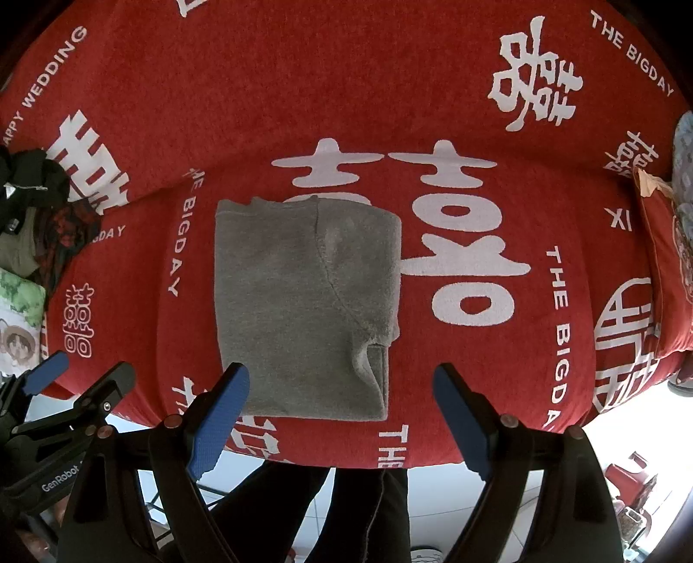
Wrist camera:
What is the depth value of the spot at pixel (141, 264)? I'd estimate 39.3 cm.
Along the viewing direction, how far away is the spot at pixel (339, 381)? Somewhere near 27.8 cm.
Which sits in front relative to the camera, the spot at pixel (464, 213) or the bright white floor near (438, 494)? The spot at pixel (464, 213) sits closer.
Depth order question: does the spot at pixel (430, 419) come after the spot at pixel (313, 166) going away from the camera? No
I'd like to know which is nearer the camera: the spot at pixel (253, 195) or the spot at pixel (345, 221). Closer: the spot at pixel (345, 221)
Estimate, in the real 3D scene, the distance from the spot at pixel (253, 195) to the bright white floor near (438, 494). roughly 127.1 cm
